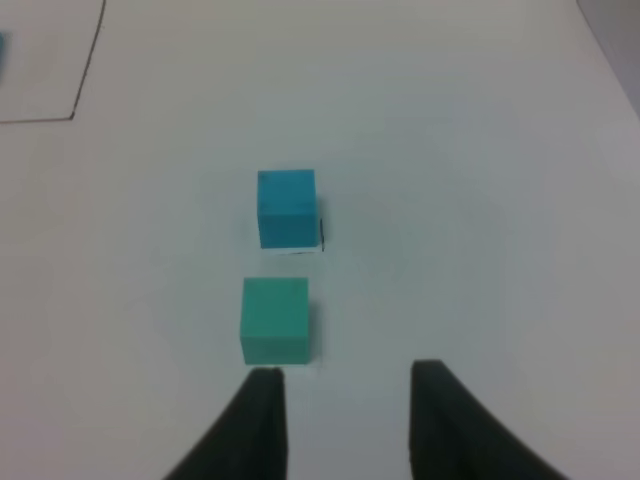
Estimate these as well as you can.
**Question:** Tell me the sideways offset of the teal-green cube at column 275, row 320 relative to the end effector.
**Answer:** Left: 2.4 centimetres.

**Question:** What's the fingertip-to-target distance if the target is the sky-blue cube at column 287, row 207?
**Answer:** 29.6 centimetres.

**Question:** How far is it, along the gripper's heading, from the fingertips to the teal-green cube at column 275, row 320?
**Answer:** 21.6 centimetres.

